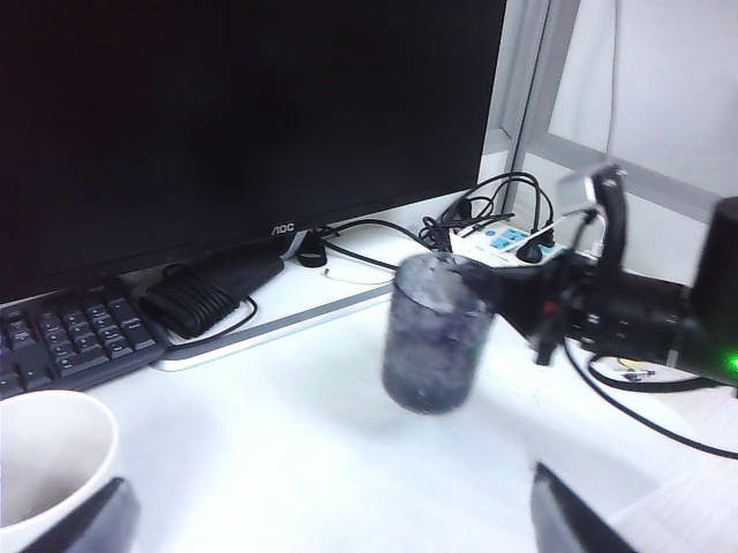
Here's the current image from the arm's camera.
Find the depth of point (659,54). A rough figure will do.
Point (659,54) lies at roughly 26 inches from the camera.
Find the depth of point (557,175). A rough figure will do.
Point (557,175) lies at roughly 32 inches from the camera.
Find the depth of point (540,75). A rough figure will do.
Point (540,75) lies at roughly 31 inches from the camera.
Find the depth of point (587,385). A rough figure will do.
Point (587,385) lies at roughly 20 inches from the camera.
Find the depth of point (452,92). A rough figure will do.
Point (452,92) lies at roughly 22 inches from the camera.
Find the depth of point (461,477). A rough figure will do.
Point (461,477) lies at roughly 16 inches from the camera.
